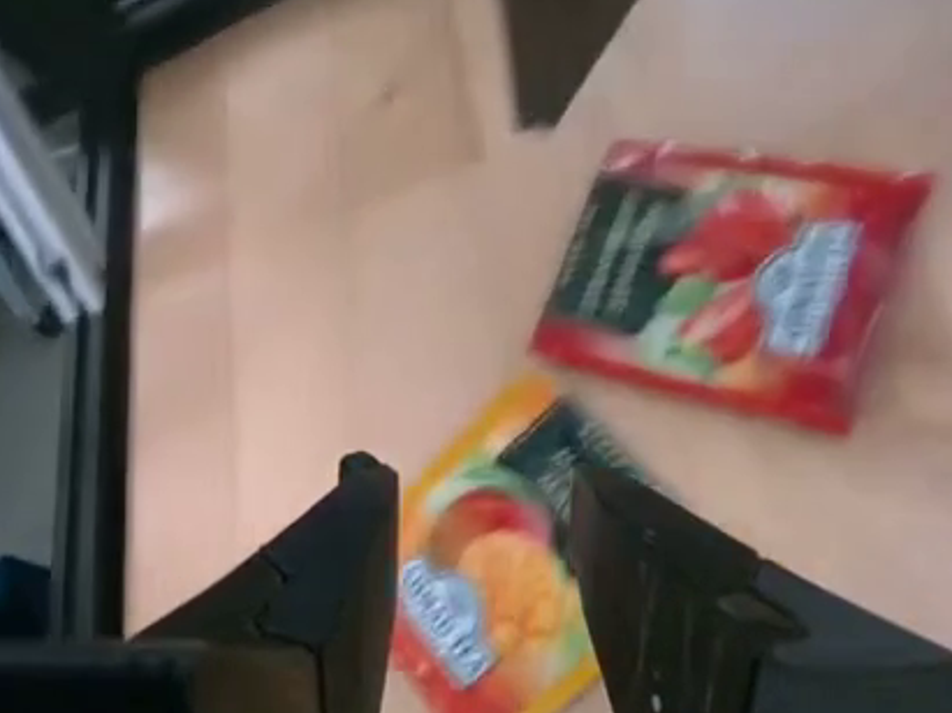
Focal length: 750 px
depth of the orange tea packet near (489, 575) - 7.2 inches
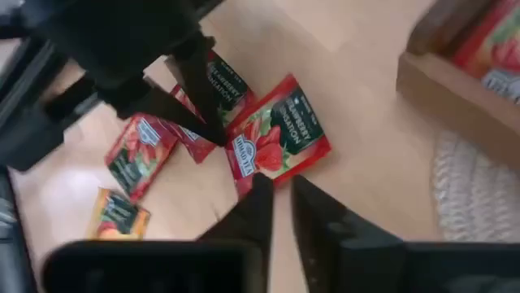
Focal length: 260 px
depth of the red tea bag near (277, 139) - 7.4 inches
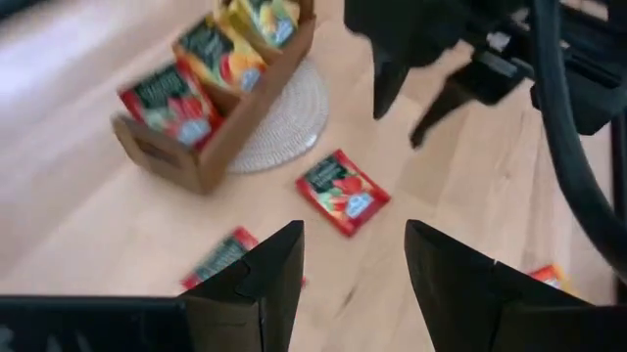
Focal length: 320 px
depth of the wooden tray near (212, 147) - 10.0 inches
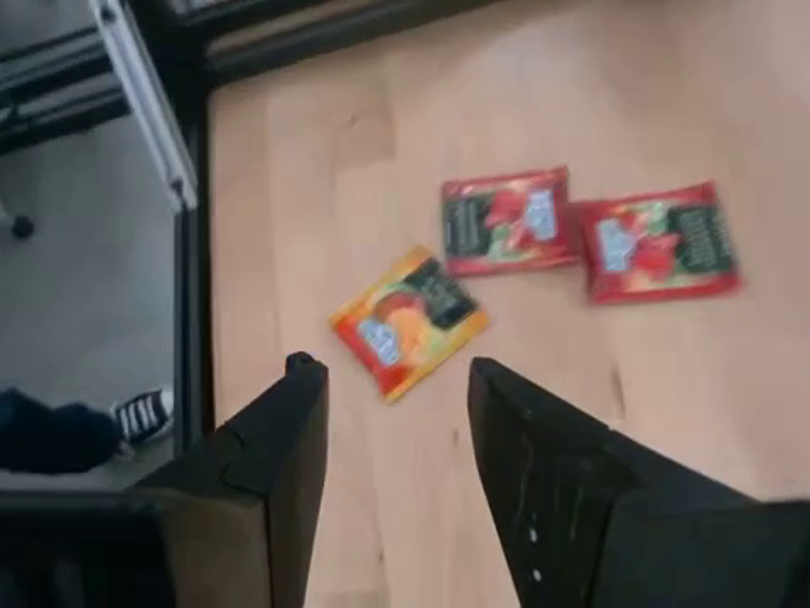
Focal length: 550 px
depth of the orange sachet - 12.9 inches
